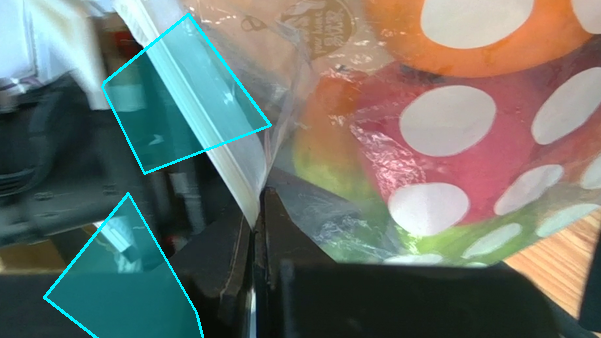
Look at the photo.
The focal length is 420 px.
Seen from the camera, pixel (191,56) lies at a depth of 5in.
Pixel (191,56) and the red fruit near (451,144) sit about 4in from each other.
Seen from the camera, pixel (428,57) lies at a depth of 6in.
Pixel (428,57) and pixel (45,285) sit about 6in from each other.
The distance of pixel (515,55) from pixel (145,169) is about 6in.
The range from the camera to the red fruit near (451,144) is 7in.
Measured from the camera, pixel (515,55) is 6in away.
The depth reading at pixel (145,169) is 6in.
